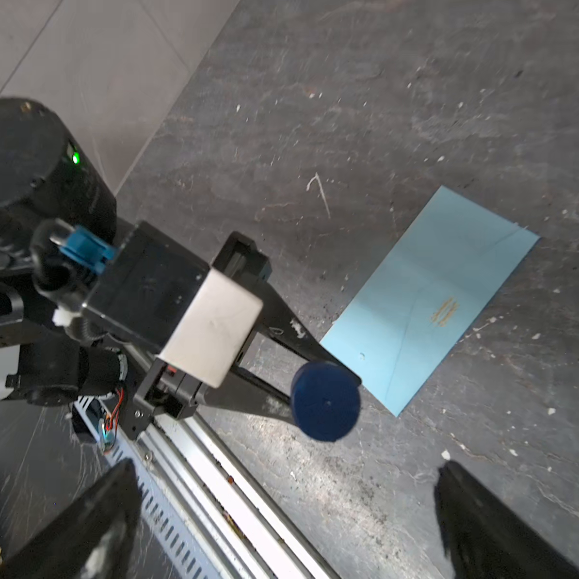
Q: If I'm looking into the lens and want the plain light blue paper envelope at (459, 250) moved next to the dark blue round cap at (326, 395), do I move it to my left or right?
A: right
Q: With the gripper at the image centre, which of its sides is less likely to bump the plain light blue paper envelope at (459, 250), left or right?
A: left
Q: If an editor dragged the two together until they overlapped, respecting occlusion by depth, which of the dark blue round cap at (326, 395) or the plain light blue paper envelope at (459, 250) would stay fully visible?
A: the dark blue round cap
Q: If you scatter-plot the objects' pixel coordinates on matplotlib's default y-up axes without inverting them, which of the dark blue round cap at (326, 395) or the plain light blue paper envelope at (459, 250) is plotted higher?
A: the dark blue round cap
